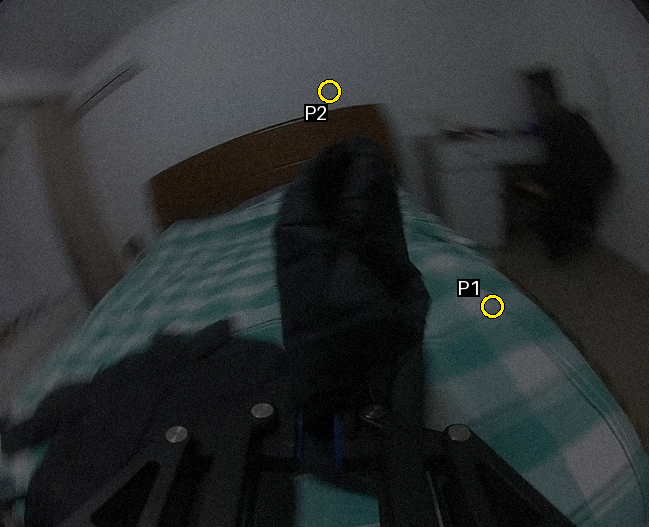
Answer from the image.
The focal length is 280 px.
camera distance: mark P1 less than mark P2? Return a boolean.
True
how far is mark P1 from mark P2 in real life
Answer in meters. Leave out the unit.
1.80
